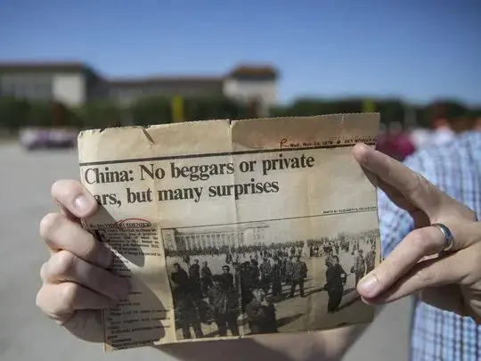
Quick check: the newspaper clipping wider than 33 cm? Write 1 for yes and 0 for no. 0
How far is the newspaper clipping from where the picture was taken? 46.5 cm
